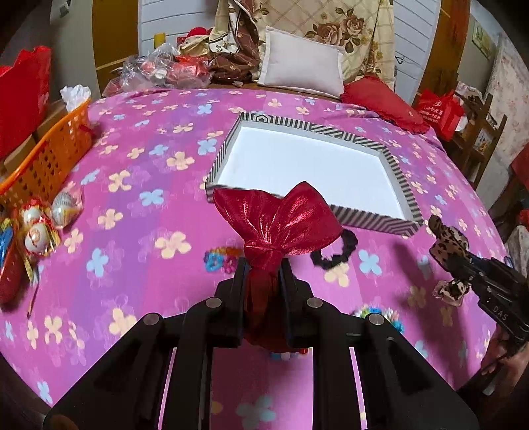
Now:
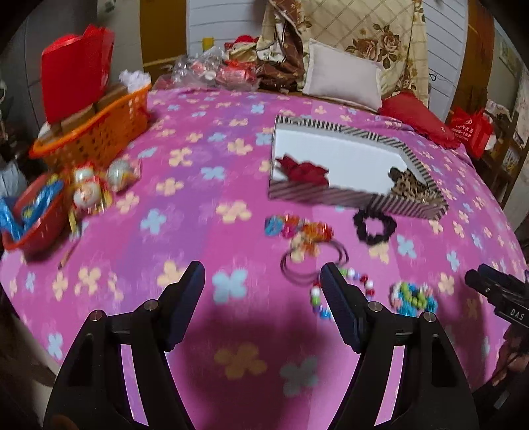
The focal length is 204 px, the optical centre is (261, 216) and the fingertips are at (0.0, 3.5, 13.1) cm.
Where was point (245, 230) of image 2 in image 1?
[185, 267]
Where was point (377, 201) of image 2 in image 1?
[335, 213]
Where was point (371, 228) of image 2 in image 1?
[327, 248]
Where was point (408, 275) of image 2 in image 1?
[372, 296]
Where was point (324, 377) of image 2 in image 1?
[282, 413]
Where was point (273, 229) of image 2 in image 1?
[214, 264]
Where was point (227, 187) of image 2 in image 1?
[166, 213]
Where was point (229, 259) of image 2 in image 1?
[170, 302]
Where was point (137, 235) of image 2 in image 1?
[85, 278]
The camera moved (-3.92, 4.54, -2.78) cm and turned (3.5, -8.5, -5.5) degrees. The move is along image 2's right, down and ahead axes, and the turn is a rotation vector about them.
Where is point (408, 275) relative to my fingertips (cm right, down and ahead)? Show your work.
Match in image 1: (372, 296)
Lens distortion: noticeable, but triangulation still works here
With the camera's turn undone = (372, 296) rotated by (-3.5, 8.5, 5.5) degrees = (409, 333)
Parallax in y = 333 - 275 = 58 px
Pixels from centre = 333 - 216 = 117 px
Depth = (focal length * move down - pixels from centre * move ahead) / parallax = (204 * 4.54 - 117 * (-2.78)) / 58 = (926.16 - (-325.26)) / 58 = 1251.42 / 58 = 21.6 cm
Right of the camera: about 20.0 cm
Down from the camera: about 8.0 cm
From the fingertips = (right, down, depth) - fingertips = (20.0, 8.0, 21.6) - (0.0, 3.5, 13.1) = (20.0, 4.5, 8.5) cm
Between the fingers? no
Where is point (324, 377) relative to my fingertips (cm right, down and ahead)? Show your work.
Match in image 1: (282, 413)
Lens distortion: too large to triangulate
Depth: about 13.7 cm
Right of the camera: about 5.8 cm
Down from the camera: about 14.7 cm
From the fingertips = (right, down, depth) - fingertips = (5.8, 14.7, 13.7) - (0.0, 3.5, 13.1) = (5.8, 11.2, 0.6) cm
Between the fingers? no
